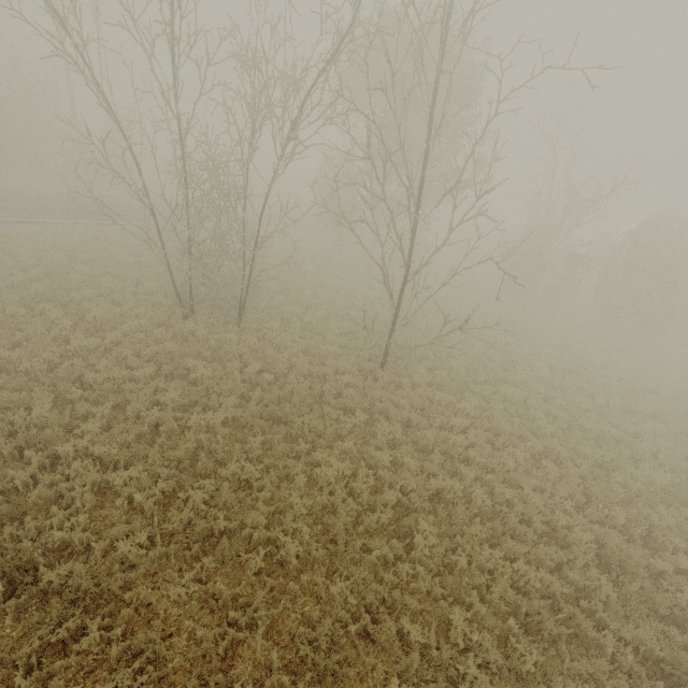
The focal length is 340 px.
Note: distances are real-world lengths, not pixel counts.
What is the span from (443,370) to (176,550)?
34.4 feet

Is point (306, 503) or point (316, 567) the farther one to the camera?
point (306, 503)

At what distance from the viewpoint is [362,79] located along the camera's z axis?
20.1 meters

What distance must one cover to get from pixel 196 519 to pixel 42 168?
3324cm

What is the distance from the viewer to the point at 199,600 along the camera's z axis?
595cm

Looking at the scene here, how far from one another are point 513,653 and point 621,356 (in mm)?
17752

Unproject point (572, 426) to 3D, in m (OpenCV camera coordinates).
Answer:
(7.78, 2.80, 11.72)

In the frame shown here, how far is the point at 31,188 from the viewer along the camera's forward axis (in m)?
22.7

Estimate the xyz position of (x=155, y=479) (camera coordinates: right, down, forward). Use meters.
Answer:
(-4.19, 3.02, 7.65)

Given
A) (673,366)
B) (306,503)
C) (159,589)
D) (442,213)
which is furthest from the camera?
(442,213)

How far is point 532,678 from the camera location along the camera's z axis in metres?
5.61

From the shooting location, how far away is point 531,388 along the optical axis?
45.9 ft

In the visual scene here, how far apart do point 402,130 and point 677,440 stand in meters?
19.1

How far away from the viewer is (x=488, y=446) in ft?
31.7

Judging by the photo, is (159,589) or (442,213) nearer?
(159,589)

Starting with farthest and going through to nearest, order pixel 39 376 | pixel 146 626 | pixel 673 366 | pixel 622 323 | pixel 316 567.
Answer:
1. pixel 622 323
2. pixel 673 366
3. pixel 39 376
4. pixel 316 567
5. pixel 146 626

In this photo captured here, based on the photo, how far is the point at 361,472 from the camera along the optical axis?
28.2 feet

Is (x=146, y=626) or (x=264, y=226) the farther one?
(x=264, y=226)

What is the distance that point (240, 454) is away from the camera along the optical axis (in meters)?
8.01

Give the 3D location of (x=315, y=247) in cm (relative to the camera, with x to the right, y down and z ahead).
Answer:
(-204, -690, 2469)

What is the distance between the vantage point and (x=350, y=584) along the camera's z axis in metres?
6.65

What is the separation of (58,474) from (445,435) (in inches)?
377
